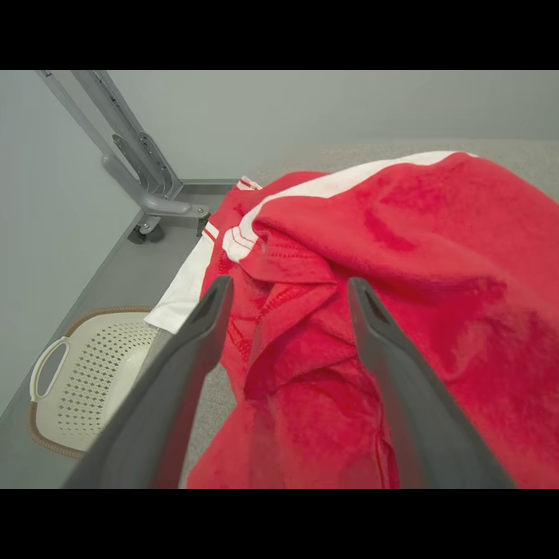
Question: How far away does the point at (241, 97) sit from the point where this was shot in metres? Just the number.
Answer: 0.611

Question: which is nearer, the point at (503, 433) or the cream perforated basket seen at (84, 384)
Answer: point at (503, 433)

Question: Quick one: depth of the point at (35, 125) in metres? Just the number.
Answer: 0.553

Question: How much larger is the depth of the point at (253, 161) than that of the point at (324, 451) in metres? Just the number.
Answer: 0.630

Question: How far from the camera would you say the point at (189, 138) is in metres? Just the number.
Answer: 0.755

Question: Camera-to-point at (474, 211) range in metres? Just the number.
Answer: 0.140

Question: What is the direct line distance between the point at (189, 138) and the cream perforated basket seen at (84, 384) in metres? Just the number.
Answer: 0.637

